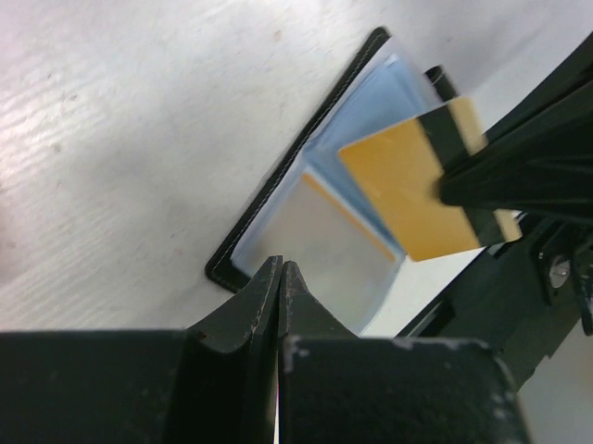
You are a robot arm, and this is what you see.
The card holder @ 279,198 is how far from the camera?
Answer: approx. 18.2 centimetres
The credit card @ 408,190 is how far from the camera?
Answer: approx. 16.3 centimetres
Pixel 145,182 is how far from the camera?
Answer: approx. 15.2 centimetres
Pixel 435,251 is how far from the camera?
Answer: approx. 18.5 centimetres
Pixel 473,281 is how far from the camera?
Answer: approx. 27.7 centimetres
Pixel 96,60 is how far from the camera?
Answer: approx. 13.7 centimetres
